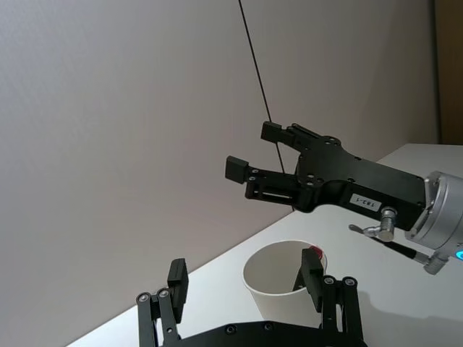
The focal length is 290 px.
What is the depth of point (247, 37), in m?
0.507
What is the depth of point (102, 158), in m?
0.413
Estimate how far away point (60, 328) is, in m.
0.404
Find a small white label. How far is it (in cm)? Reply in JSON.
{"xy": [365, 203], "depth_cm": 21.7}
